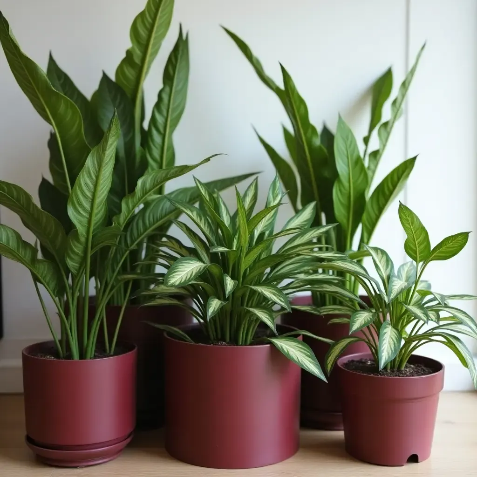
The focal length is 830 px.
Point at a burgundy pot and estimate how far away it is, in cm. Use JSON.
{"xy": [231, 404], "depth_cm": 124.1}
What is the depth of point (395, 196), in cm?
145.4
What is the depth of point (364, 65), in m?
1.629
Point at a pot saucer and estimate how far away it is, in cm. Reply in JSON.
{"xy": [77, 454], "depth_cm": 124.3}
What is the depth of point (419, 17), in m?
1.622
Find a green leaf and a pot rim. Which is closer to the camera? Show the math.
Green leaf: pixel (306, 149), depth ≈ 145.6 cm
Pot rim: pixel (221, 345), depth ≈ 124.8 cm
Depths: 124.8 < 145.6
Closer to the camera: pot rim
